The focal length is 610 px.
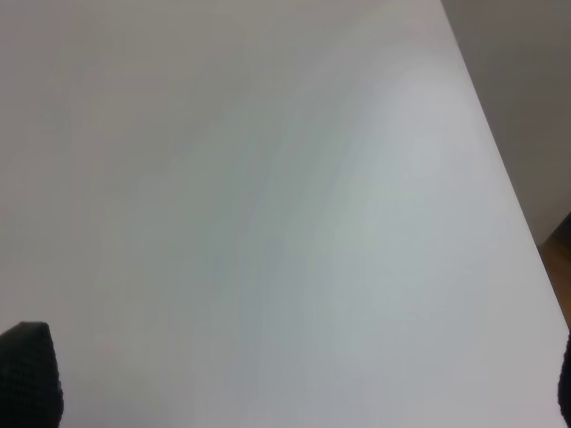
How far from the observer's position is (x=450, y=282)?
34.4cm

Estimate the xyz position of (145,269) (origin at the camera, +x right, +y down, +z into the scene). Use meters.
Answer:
(-0.076, 0.031, 0.334)

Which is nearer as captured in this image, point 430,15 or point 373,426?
point 373,426

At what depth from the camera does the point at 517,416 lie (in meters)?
0.299

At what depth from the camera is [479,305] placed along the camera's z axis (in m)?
0.336

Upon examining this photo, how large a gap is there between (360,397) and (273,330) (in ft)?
0.183

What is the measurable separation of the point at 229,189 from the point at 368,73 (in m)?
0.156

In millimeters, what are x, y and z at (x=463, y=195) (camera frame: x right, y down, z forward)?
(114, -12, 387)

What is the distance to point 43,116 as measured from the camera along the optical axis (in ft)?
1.310

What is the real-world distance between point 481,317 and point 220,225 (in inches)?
6.14

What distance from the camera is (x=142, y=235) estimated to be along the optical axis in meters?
0.347

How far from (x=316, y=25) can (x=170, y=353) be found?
29.8 cm

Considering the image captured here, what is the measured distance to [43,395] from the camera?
0.371 ft

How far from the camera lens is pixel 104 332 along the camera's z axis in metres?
0.309

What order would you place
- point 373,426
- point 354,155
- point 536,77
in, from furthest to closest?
point 536,77 → point 354,155 → point 373,426

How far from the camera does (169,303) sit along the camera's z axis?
1.056 feet

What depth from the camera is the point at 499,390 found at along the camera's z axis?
1.005 ft

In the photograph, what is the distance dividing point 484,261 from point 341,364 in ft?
0.365

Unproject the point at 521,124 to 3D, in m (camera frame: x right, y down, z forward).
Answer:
(0.322, -0.123, 0.831)

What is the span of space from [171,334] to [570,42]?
62.0 centimetres

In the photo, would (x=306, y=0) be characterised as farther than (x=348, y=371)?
Yes

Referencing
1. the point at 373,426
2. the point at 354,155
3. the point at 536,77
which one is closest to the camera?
the point at 373,426

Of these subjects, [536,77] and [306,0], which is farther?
[536,77]
